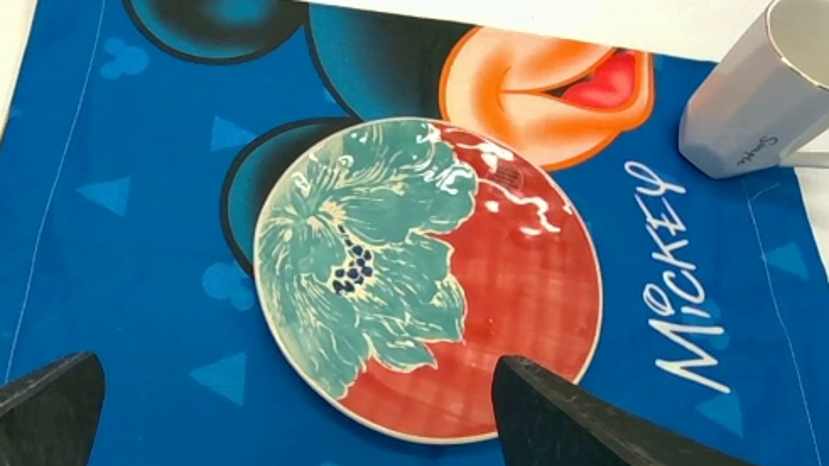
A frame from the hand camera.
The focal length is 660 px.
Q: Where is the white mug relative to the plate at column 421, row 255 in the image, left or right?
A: Right
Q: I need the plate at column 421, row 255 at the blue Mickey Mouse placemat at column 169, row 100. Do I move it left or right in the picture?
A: Left
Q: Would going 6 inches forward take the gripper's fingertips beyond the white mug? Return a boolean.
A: False
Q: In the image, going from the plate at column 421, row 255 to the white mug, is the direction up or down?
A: Up
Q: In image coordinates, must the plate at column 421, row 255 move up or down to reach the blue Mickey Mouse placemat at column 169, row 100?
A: Up
